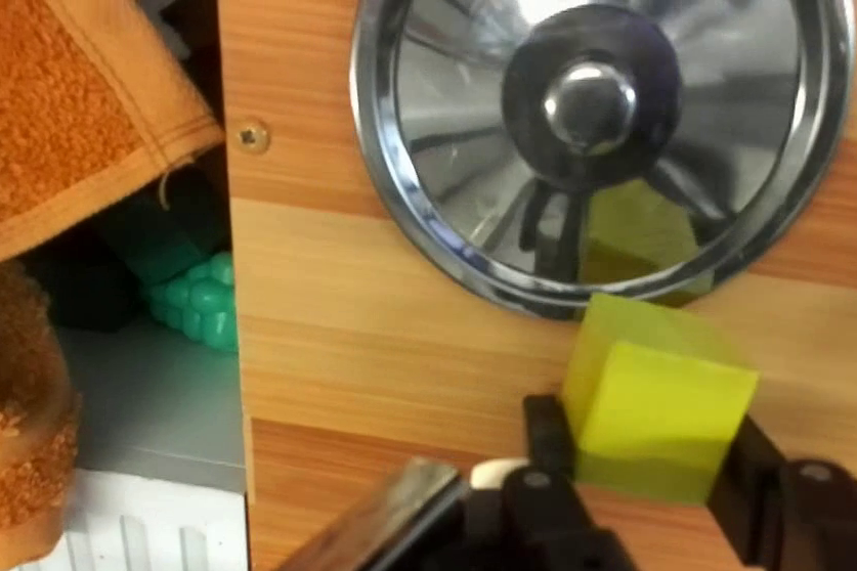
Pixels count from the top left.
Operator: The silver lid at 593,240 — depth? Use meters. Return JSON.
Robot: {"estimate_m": 0.169}
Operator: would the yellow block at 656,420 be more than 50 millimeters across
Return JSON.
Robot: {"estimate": false}
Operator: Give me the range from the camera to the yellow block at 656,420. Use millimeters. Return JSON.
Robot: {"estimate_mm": 146}
